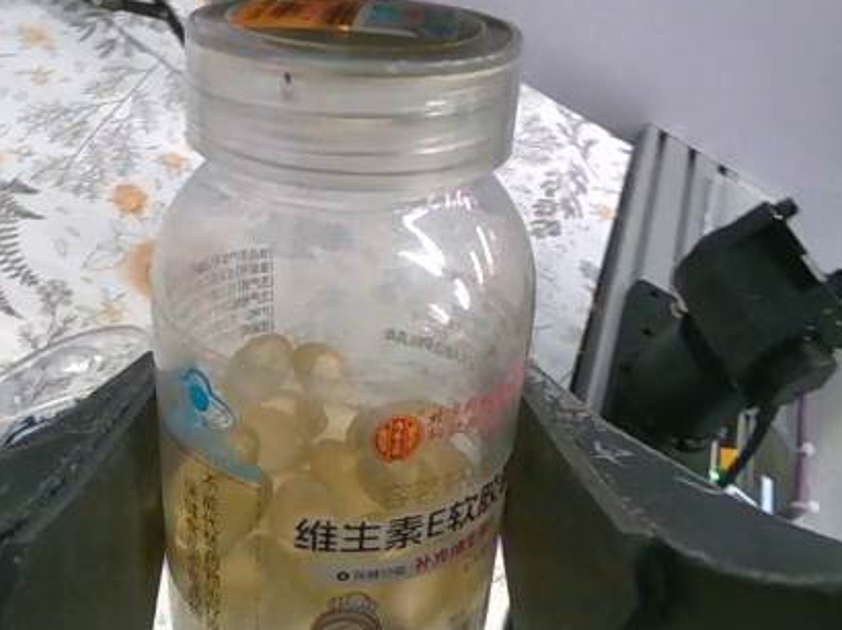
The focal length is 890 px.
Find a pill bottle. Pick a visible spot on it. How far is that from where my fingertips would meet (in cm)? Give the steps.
Where the fingertips would meet: pixel (334, 373), depth: about 14.9 cm
Pill bottle: pixel (343, 230), depth: about 9.8 cm
Forward = object depth - fingertip depth = 9.8 - 14.9 = -5.1 cm
Right of the fingertips: about 0.2 cm
Down from the fingertips: about -2.2 cm
Total distance = sqrt(forward^2 + right^2 + down^2) = sqrt((-5.1)^2 + 0.2^2 + (-2.2)^2) = 5.6 cm
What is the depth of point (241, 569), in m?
0.11
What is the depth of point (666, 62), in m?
0.74
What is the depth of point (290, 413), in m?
0.10
